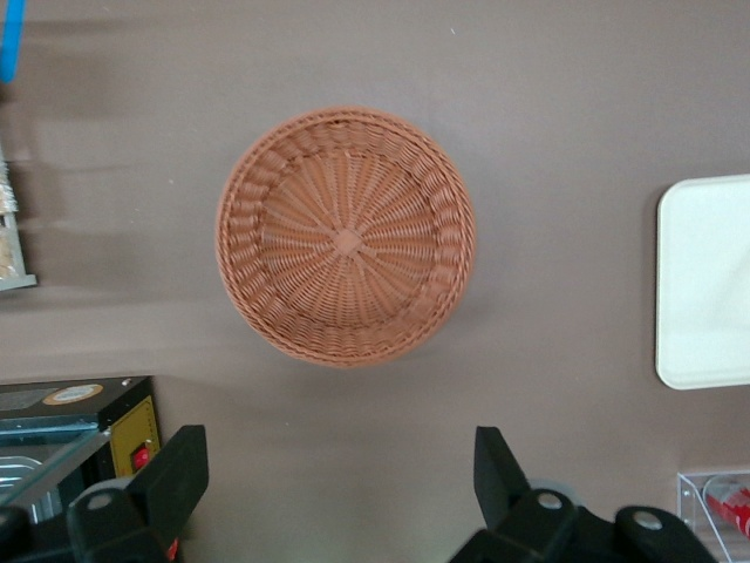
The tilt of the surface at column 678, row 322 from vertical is 90°.
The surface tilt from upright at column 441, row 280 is 39°.
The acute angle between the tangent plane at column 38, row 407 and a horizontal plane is 88°.
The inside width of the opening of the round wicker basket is 27.5 centimeters.
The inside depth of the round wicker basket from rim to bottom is 4.6 centimeters.
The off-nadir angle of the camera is 9°.
